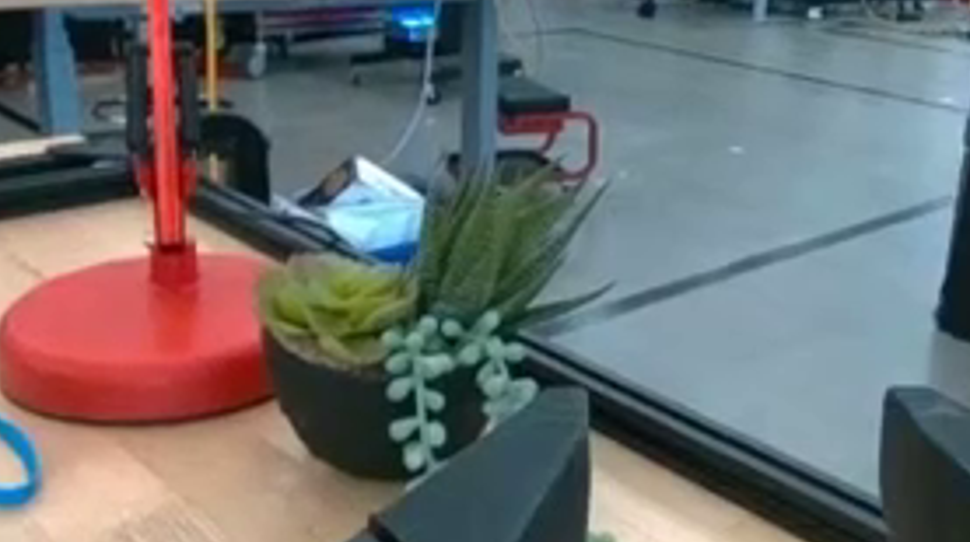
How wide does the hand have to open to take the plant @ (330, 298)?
5.9 centimeters.
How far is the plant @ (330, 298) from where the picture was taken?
43.3 centimeters.
